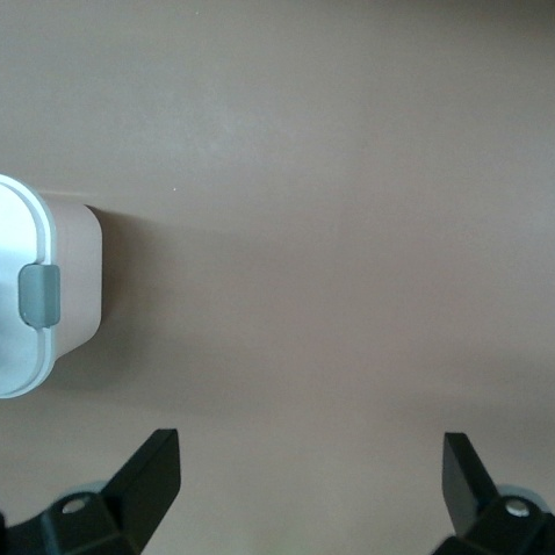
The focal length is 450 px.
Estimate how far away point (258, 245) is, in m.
0.591
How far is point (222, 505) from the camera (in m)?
0.642
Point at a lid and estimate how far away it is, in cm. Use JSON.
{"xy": [13, 269], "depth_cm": 46.1}
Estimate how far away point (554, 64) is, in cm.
54.4
